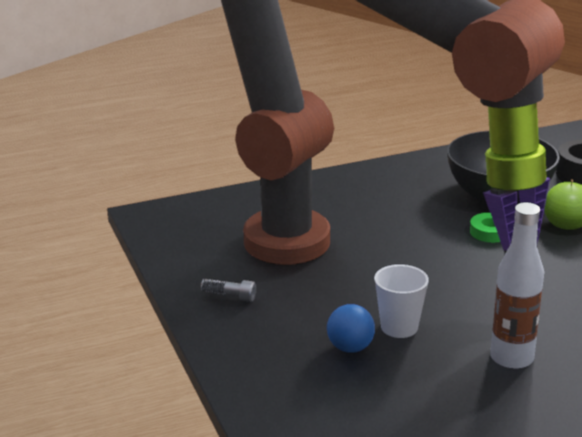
Query: i need the depth for the bolt at [231, 289]
Answer in a sentence.
Result: Looking through the camera, the bolt at [231, 289] is about 1.6 m away.
Query: How much distance separates the camera from the cup at [397, 304]? Answer in a sentence.
Result: The distance between the lens and the cup at [397, 304] is 1.5 m.
Query: dist the point at [444, 82] to the point at [267, 110]? Answer in a sentence.
Result: The point at [444, 82] and the point at [267, 110] sit about 3.3 m from each other.
Query: Depth reading at the bottle at [518, 294]? Answer in a sentence.
Result: The bottle at [518, 294] lies at roughly 1.4 m from the camera.
Query: Depth estimate for the point at [405, 309], please. Answer in a sentence.
Result: The picture puts the point at [405, 309] at a depth of 1.5 m.
